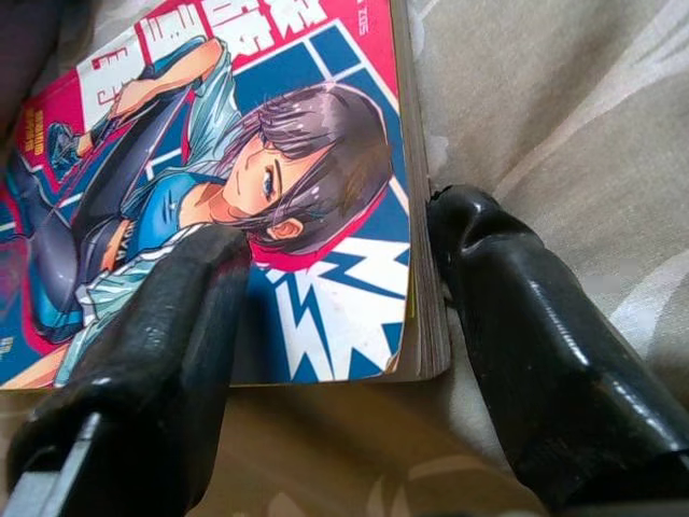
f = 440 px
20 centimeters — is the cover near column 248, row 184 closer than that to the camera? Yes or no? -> Yes.
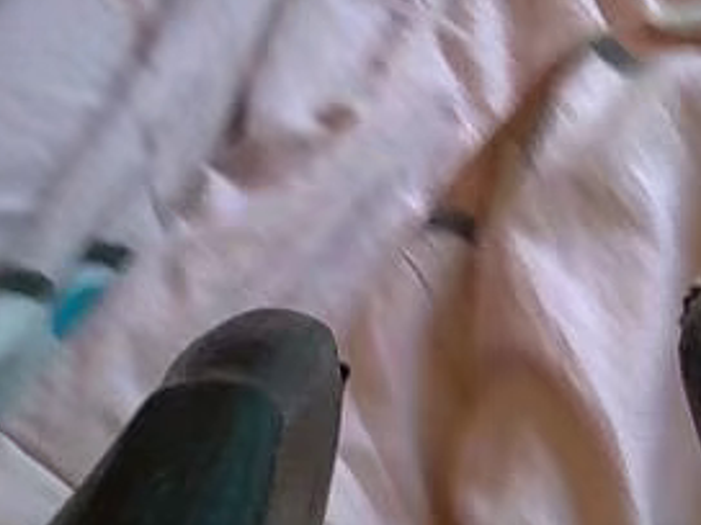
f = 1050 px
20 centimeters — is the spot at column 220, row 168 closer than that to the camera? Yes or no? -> No.
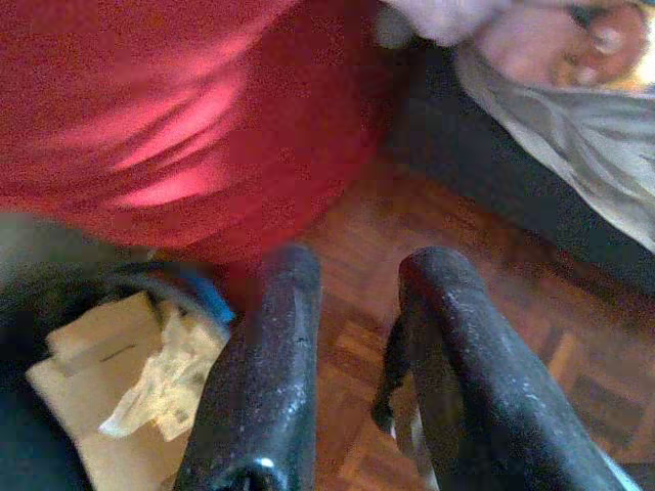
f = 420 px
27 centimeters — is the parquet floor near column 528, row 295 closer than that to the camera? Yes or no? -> No.
